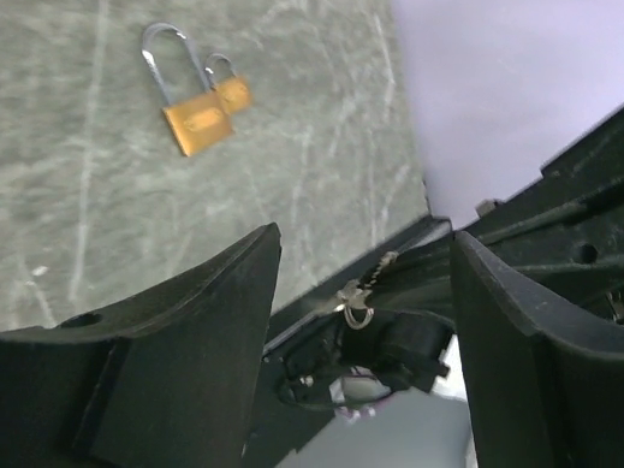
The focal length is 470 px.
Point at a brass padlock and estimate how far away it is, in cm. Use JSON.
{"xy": [198, 122], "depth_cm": 42.8}
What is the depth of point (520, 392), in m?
0.074
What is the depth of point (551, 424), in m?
0.062
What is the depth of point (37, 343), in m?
0.047
